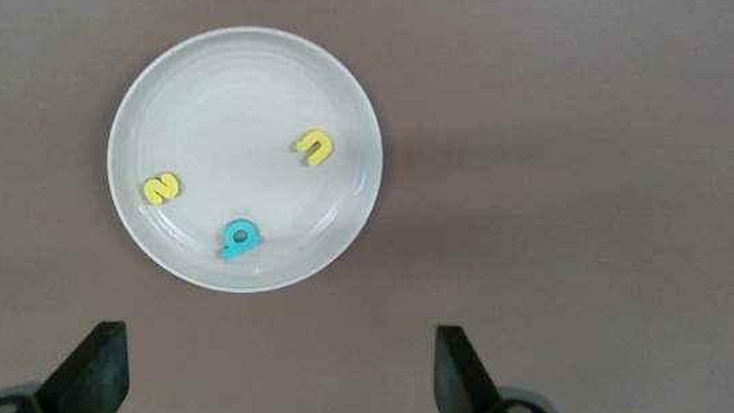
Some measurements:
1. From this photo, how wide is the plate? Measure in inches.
approx. 7.7 inches
